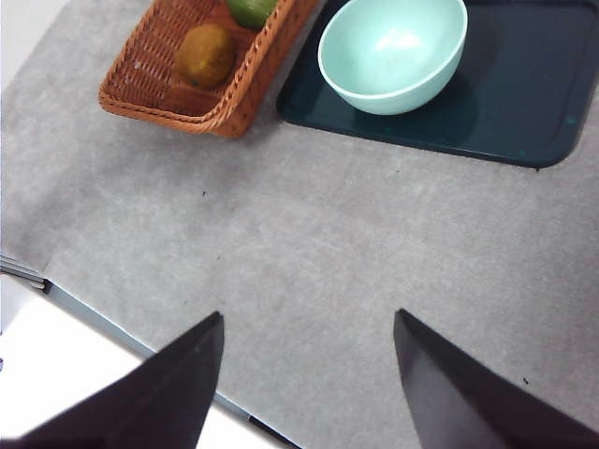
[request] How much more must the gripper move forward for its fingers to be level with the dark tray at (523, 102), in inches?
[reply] 9.5in
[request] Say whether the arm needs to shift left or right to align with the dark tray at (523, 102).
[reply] right
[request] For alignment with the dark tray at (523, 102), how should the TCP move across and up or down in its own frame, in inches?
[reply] right: 6.7in, then up: 1.6in
